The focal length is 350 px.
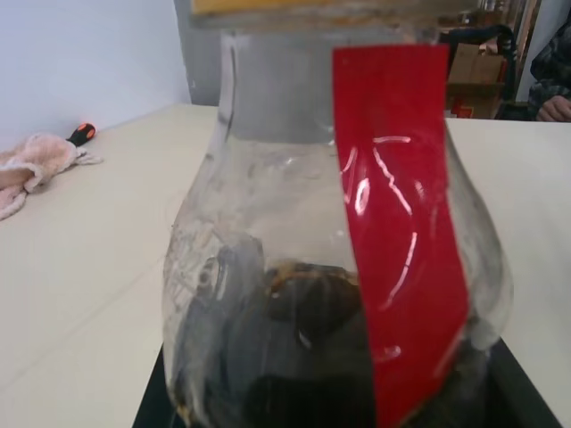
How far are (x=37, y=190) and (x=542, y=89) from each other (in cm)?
114.3

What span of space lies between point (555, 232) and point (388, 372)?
0.306 m

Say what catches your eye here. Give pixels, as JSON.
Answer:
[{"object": "red strip", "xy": [398, 215]}, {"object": "dark drink", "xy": [303, 366]}]

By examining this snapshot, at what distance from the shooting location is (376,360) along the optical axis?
0.077 metres

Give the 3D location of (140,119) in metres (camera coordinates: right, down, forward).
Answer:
(-0.298, -0.206, 0.724)

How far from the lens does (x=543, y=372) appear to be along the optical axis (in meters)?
0.192

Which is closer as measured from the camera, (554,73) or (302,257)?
(302,257)

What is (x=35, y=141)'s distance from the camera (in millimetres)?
497

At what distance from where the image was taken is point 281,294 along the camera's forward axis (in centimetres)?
8.8

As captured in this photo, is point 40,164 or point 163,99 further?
point 163,99

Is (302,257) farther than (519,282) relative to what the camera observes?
No

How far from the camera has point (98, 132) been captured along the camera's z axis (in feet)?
2.125

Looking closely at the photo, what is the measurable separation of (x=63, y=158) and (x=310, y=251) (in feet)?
1.574

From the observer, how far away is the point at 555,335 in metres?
0.211

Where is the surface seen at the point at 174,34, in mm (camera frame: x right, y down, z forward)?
(-246, -411, 776)

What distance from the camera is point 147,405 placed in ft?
0.220

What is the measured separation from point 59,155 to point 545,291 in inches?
22.43

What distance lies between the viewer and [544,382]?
188 mm
